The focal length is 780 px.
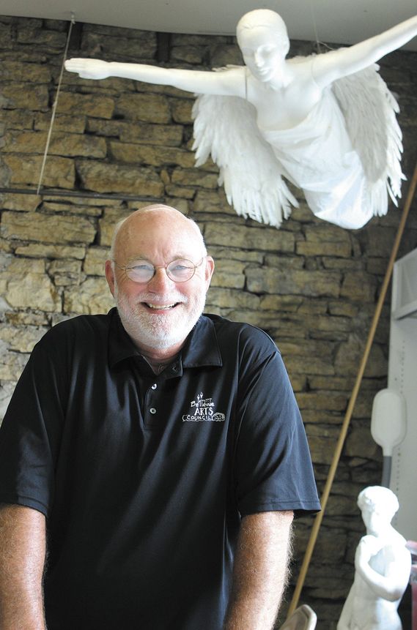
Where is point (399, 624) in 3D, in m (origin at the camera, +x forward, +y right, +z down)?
(2.73, 0.67, 1.09)

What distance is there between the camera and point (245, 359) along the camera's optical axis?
4.54 feet

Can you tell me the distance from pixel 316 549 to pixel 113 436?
256 centimetres

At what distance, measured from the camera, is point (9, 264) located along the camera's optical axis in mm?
3617

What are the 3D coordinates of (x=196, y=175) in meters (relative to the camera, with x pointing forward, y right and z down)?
(3.79, -0.06, -0.68)

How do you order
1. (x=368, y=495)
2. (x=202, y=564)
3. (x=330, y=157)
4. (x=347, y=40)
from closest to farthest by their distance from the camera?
(x=202, y=564) < (x=368, y=495) < (x=330, y=157) < (x=347, y=40)

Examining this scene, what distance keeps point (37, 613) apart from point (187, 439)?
36cm

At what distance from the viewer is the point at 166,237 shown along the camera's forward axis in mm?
1403

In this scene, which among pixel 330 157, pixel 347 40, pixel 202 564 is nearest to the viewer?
pixel 202 564

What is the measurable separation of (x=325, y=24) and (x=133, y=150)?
3.58 ft

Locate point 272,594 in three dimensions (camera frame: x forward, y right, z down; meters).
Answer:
(1.28, 0.11, 0.46)

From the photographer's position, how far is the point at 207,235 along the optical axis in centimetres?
374

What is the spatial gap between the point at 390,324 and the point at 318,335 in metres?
0.35

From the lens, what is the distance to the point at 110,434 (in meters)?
1.30

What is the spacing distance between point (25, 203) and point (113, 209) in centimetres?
41

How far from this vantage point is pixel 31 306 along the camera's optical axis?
3602 millimetres

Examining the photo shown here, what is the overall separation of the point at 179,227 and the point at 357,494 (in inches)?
102

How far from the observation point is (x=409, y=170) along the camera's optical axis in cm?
388

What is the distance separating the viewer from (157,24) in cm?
377

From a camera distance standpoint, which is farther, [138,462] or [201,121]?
[201,121]

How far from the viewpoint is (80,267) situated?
365 cm

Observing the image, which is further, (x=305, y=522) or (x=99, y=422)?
(x=305, y=522)

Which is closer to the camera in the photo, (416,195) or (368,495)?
(368,495)
